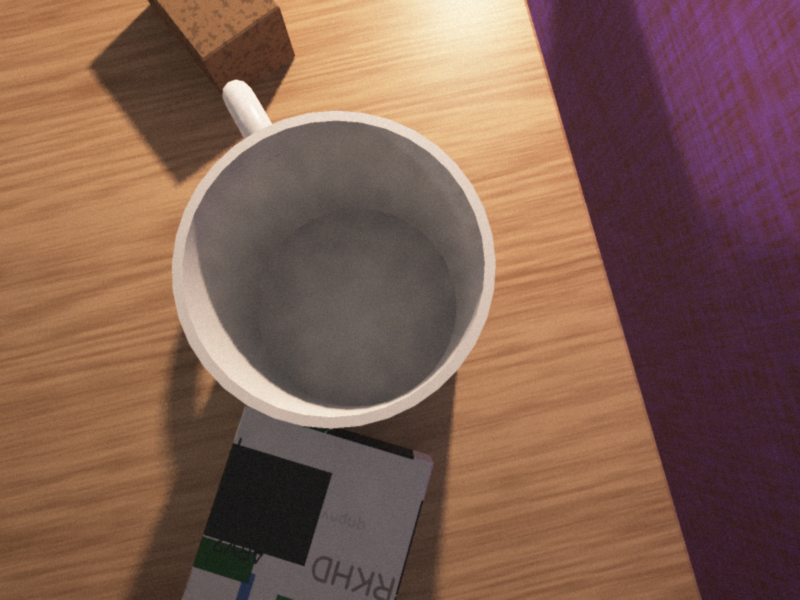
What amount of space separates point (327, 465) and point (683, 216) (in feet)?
0.725

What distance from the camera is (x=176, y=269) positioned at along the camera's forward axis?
164 mm

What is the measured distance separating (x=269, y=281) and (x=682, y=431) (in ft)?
0.886

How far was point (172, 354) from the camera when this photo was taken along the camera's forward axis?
25.0 cm

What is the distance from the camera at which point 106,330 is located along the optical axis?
0.826 ft

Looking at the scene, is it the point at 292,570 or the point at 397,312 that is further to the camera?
the point at 397,312

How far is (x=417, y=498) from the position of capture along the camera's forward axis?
0.214m

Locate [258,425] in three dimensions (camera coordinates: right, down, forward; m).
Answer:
(-0.053, 0.047, 0.218)

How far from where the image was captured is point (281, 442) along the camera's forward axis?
8.54 inches

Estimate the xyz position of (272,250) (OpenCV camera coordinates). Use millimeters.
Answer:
(-54, -21, 248)

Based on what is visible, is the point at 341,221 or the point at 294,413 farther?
the point at 341,221

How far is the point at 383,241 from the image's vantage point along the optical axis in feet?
0.830

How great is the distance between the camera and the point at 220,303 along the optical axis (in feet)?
0.647

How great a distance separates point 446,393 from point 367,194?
0.292 ft

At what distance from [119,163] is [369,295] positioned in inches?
5.05

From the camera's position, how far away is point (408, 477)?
21.5 cm

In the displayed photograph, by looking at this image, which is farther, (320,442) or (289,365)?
(289,365)
